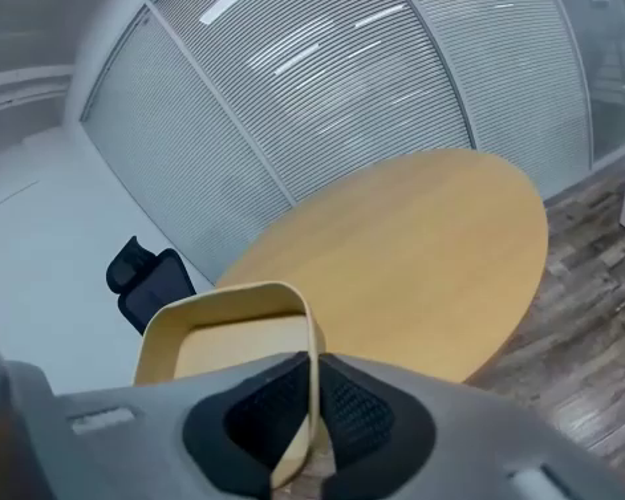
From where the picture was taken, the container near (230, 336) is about 156mm away.
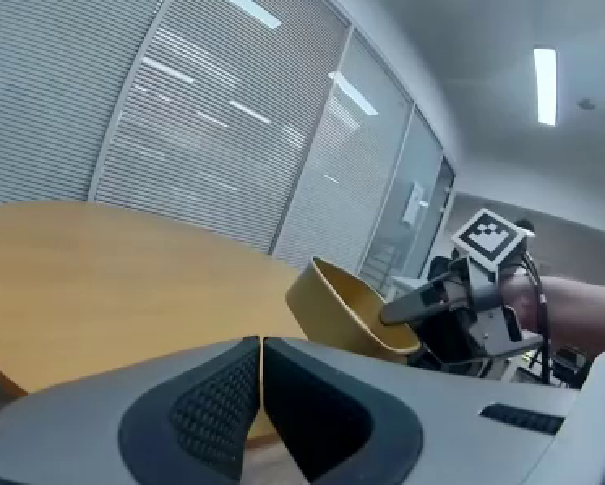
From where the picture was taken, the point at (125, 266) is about 476mm away.
